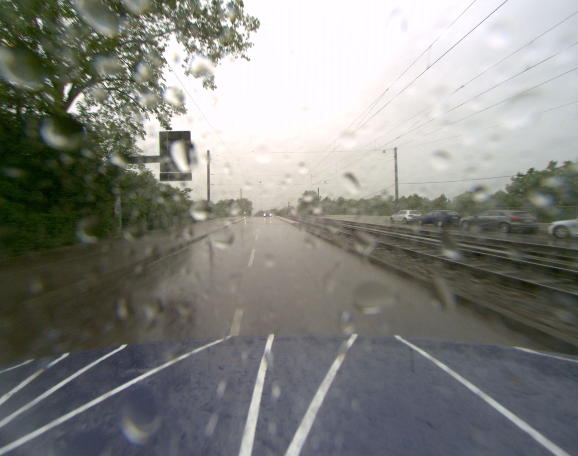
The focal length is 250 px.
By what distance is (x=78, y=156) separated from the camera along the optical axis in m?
10.5

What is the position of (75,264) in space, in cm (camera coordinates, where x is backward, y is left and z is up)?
(-703, 647, -111)

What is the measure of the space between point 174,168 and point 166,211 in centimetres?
715

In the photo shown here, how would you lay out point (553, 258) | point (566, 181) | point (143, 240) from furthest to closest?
point (566, 181), point (143, 240), point (553, 258)

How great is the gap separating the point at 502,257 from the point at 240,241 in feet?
34.6

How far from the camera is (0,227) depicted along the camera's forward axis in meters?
6.84

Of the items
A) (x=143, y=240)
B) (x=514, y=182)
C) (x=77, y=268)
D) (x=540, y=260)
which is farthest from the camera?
(x=514, y=182)

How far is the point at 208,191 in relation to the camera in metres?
38.6

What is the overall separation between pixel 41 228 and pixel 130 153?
44.0ft

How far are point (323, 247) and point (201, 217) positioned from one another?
25332 mm

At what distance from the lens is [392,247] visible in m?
10.3

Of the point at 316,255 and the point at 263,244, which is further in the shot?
the point at 263,244

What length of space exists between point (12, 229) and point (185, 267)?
18.9 feet

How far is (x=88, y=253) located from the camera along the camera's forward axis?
880cm

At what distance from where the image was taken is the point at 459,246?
386 inches

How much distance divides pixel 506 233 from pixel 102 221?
23266 mm

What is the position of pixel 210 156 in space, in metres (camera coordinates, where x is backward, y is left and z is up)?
(-38.33, 12.91, 11.68)

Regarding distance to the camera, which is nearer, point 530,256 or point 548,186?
point 530,256

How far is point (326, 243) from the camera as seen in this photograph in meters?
11.5

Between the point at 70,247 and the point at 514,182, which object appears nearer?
the point at 70,247

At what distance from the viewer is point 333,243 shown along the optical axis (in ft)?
34.8

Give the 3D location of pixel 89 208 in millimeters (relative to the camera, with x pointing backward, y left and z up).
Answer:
(-12712, 11006, 1104)

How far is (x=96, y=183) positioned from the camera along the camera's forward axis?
11.2m
